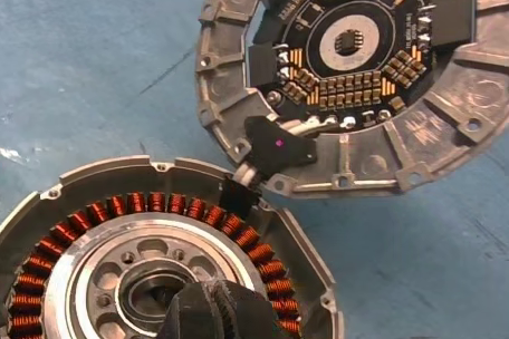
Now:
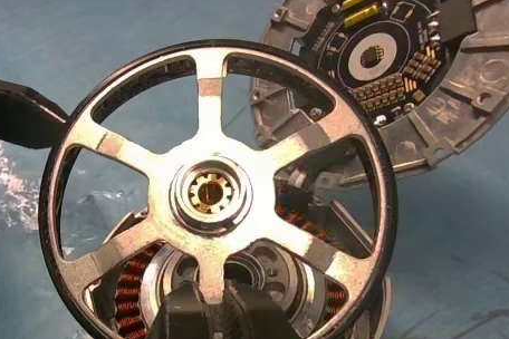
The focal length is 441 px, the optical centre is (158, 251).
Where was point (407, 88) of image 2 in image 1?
[384, 91]
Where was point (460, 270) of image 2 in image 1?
[387, 289]
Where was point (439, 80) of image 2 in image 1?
[422, 90]
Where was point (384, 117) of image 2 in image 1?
[353, 120]
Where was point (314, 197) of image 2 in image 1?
[260, 200]
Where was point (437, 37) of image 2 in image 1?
[426, 37]
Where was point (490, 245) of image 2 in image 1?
[415, 264]
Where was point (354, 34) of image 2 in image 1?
[332, 9]
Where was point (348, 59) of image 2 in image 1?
[321, 39]
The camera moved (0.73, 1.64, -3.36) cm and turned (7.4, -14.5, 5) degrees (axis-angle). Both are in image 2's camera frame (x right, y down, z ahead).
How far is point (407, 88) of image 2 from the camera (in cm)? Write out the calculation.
Same point in image 1: (384, 91)
Lens distortion: small
With the camera's turn undone = (384, 91) rotated by (-7.4, 14.5, -5) degrees = (519, 104)
Shift in x = 519 − 407 = 112 px
Pixels from centre = 519 − 158 = 361 px
Depth = (focal length × move right − pixels from centre × move ahead) / shift = (441 × 0.73 − 361 × (-3.36)) / 112 = (321.93 − (-1212.96)) / 112 = 1534.89 / 112 = 13.7 cm
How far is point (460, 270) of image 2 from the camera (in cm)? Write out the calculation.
Same point in image 1: (387, 289)
Lens distortion: small
With the camera's turn undone = (387, 289) rotated by (-7.4, 14.5, -5) degrees = (567, 331)
Shift in x = 567 − 460 = 107 px
Pixels from centre = 567 − 158 = 409 px
Depth = (focal length × move right − pixels from centre × move ahead) / shift = (441 × 0.73 − 409 × (-3.36)) / 107 = (321.93 − (-1374.24)) / 107 = 1696.17 / 107 = 15.9 cm
